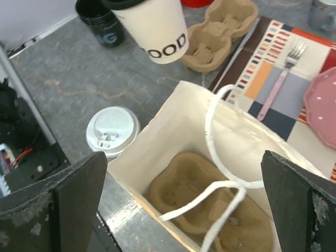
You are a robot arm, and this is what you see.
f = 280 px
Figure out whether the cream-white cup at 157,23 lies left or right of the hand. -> left
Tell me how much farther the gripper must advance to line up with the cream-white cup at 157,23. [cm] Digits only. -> 21.3
